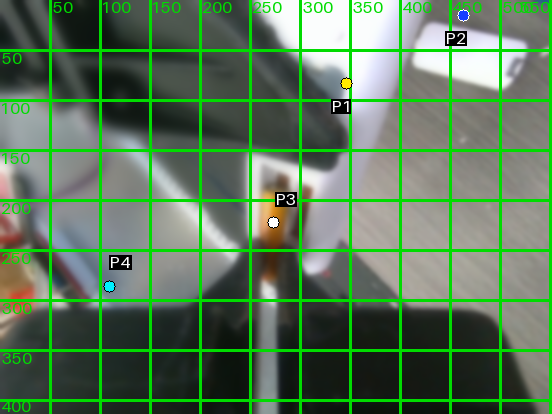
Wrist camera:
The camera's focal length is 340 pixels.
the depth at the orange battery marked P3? Around 0.136 m
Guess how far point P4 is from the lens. Around 0.587 m
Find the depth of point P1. Around 0.083 m
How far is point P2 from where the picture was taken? Around 0.200 m
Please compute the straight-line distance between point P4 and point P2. Around 0.616 m
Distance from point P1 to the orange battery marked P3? Around 0.067 m
